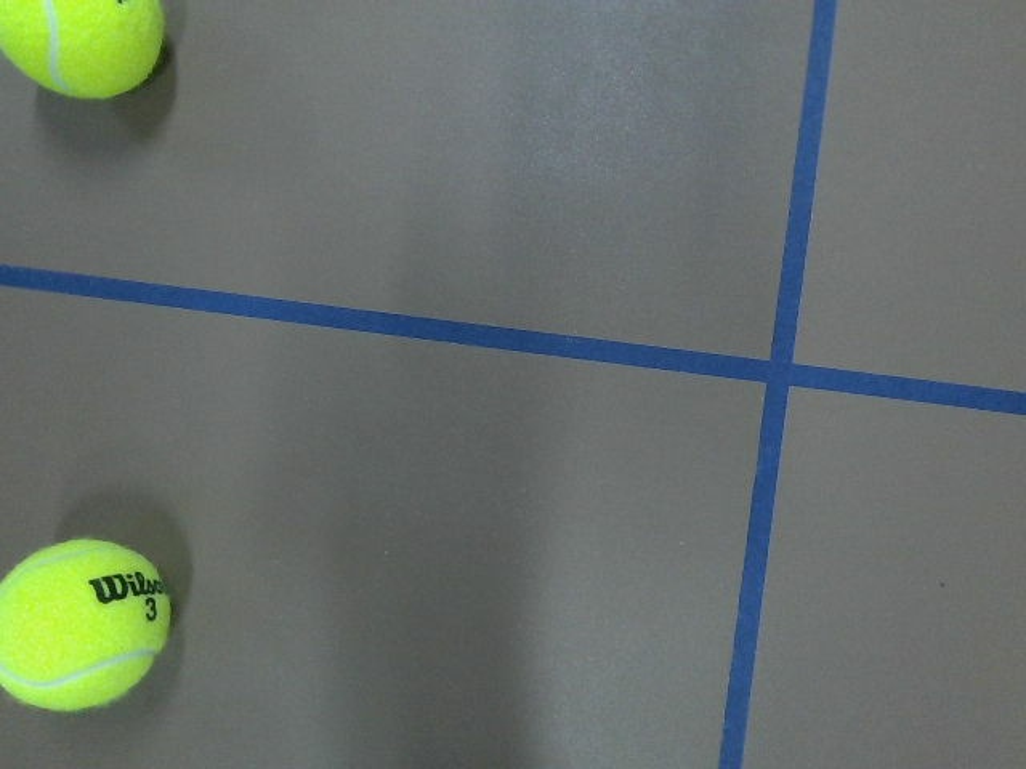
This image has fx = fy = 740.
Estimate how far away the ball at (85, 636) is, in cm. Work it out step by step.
Real size ≈ 6.6 cm
Edges: (85, 540), (85, 707)
Apparent size = 707 - 540 = 167 px
Depth = focal length × real size / apparent size = 740 × 6.6 / 167 = 29.2 cm
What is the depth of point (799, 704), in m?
0.33
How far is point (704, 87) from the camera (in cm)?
34.5
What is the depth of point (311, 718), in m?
0.34
